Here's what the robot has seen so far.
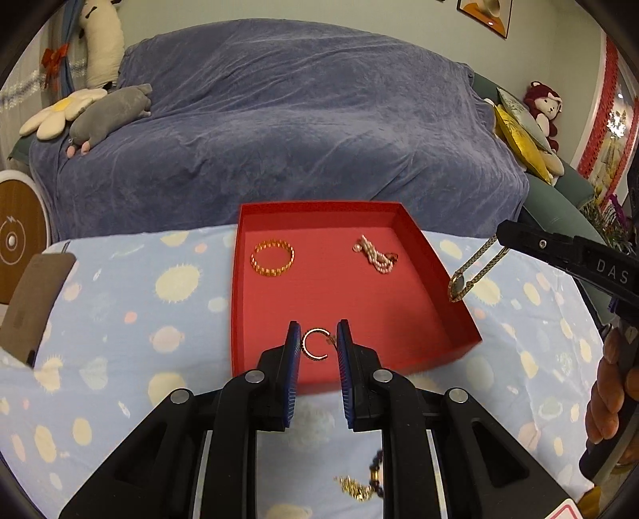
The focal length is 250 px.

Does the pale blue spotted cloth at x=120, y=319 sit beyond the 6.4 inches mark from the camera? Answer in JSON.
{"result": true}
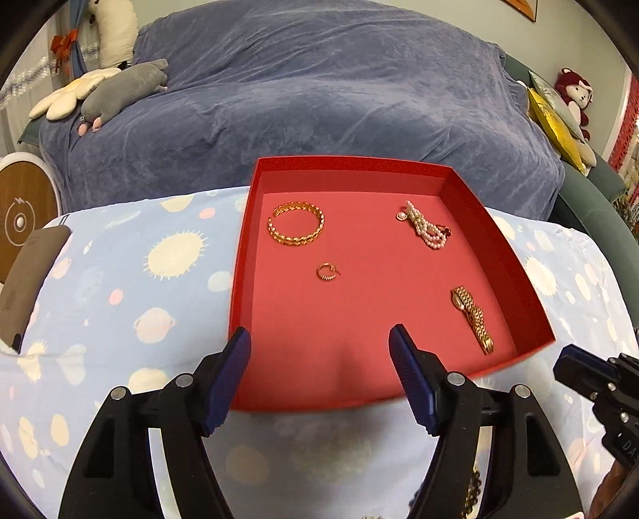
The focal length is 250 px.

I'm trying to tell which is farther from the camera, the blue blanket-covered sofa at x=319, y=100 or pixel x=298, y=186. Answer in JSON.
{"result": "blue blanket-covered sofa at x=319, y=100"}
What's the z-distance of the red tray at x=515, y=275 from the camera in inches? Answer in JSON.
{"result_in": 7.0}
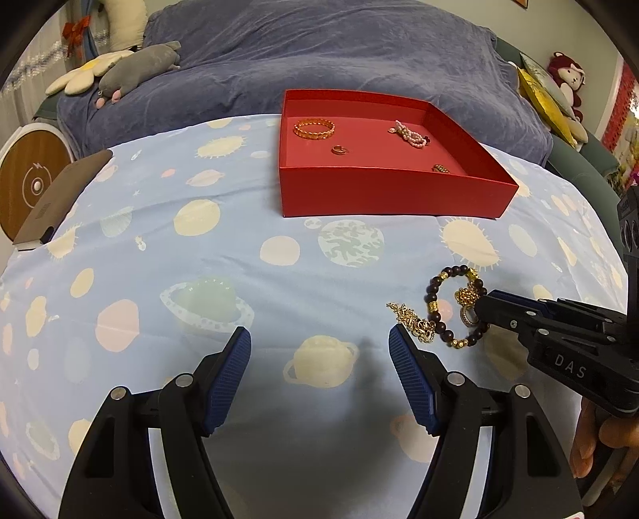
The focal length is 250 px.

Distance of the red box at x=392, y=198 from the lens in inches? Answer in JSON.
{"result_in": 7.8}
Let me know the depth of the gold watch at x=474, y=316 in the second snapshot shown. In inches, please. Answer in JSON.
{"result_in": 7.3}
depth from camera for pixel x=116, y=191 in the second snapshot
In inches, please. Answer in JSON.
{"result_in": 24.3}
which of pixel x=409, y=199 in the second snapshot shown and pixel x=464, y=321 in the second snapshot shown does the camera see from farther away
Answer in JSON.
{"result": "pixel x=409, y=199 in the second snapshot shown"}
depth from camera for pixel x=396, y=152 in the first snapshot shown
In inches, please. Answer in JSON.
{"result_in": 28.7}
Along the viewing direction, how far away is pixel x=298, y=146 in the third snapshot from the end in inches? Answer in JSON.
{"result_in": 26.5}
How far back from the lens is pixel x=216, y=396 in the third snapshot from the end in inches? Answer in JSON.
{"result_in": 2.7}
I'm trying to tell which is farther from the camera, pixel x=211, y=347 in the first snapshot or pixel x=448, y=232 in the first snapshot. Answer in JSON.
{"result": "pixel x=448, y=232 in the first snapshot"}
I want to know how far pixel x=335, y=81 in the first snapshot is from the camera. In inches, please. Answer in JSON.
{"result_in": 33.6}
